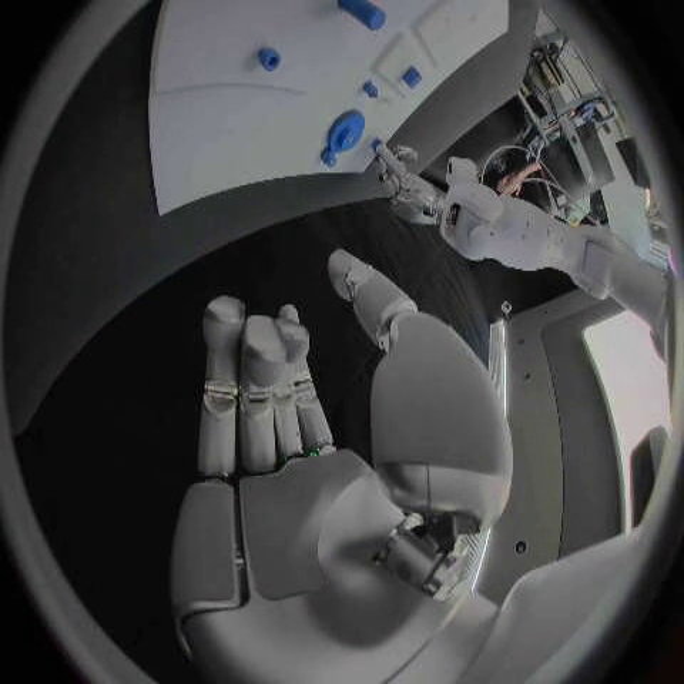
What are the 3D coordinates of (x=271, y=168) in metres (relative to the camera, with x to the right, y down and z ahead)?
(-0.082, -0.176, 0.199)

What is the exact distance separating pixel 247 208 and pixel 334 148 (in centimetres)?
14.3

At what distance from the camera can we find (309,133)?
0.185 metres

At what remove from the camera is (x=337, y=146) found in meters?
0.214

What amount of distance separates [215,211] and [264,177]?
7.2cm

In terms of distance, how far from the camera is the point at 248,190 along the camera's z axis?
212 mm

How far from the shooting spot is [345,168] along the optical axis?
314mm

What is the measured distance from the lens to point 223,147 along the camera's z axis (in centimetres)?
12.8

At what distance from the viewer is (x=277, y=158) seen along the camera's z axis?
19.1 cm

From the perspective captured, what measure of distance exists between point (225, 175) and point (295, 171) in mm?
111

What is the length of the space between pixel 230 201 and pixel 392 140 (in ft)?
1.097

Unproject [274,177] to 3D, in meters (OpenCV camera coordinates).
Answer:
(-0.084, -0.178, 0.218)

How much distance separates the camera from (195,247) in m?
0.219

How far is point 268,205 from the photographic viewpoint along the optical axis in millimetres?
274

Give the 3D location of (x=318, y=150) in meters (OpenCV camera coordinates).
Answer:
(-0.026, -0.218, 0.222)

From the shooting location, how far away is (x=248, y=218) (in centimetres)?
26.4
